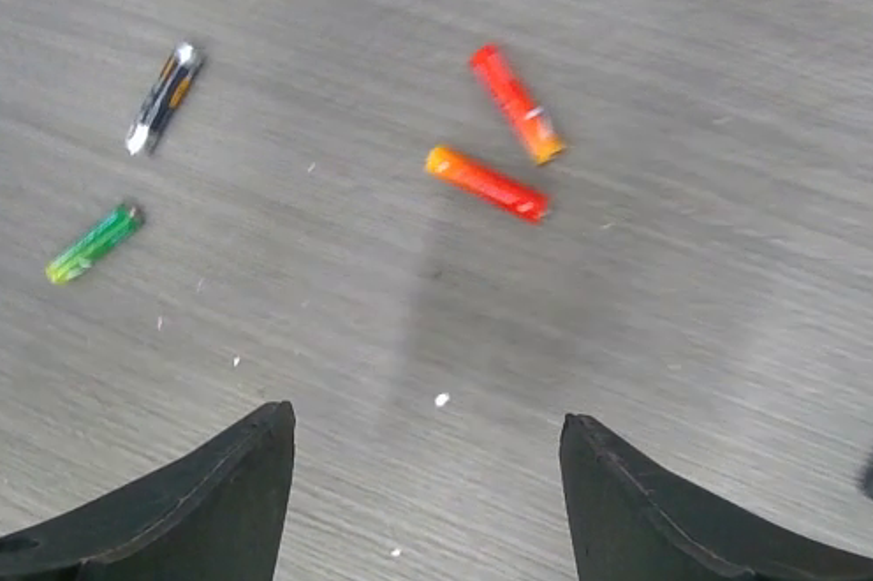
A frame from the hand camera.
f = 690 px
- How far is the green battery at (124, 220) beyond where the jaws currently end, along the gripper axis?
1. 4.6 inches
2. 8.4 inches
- 1. 4.6 inches
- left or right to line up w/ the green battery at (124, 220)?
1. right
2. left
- 2. left
